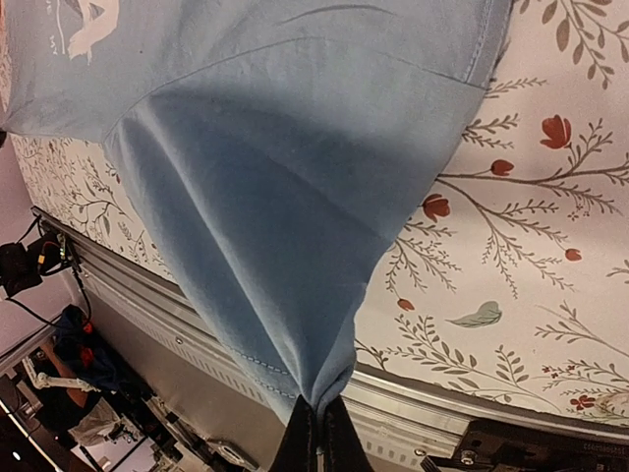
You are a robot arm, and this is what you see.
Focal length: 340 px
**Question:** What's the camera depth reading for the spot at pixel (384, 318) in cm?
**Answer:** About 17.4cm from the camera.

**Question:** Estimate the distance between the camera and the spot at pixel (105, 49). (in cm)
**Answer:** Roughly 19.0cm.

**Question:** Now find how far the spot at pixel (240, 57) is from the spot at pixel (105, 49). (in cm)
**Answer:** The distance is about 14.5cm.

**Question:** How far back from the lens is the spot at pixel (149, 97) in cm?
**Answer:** I'd estimate 17.2cm.

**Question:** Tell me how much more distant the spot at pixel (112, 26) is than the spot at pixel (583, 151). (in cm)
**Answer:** Roughly 8.6cm farther from the camera.

